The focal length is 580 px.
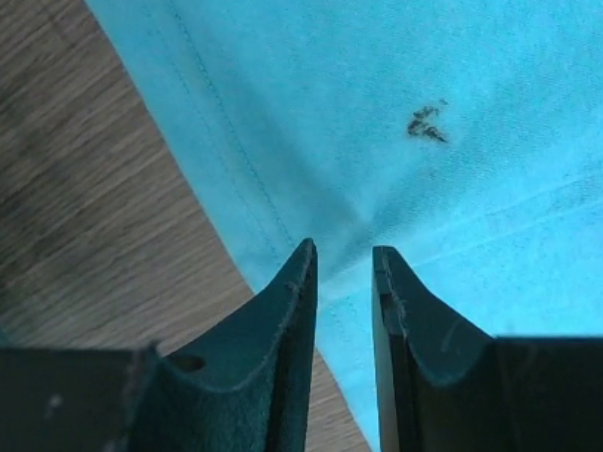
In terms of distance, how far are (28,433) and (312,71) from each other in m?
0.128

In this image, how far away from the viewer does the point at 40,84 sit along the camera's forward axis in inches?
6.49

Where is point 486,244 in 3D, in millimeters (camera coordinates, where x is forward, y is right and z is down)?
(166, 54, 5)

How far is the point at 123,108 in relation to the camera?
0.540ft

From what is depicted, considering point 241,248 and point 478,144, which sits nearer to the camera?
point 478,144

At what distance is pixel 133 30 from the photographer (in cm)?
15.1

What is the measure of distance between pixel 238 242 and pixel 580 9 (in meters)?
0.114

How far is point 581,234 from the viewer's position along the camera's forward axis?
0.525 feet

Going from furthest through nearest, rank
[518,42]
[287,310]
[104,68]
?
[104,68] > [518,42] > [287,310]

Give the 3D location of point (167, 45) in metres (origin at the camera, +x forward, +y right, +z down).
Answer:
(0.152, -0.035, -0.047)

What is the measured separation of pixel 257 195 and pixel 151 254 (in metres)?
0.043

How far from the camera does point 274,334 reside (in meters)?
0.089

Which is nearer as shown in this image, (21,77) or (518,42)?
(518,42)

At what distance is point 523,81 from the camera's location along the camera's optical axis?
142mm

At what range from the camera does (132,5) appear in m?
0.147

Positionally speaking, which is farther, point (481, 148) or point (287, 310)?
point (481, 148)

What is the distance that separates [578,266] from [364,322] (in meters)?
0.068

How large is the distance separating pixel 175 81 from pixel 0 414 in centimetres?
13.3

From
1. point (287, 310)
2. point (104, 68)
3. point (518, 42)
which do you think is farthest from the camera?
point (104, 68)

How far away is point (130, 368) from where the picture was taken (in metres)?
0.035

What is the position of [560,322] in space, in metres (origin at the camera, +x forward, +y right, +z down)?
(0.176, 0.081, 0.030)

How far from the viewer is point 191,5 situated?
146 millimetres
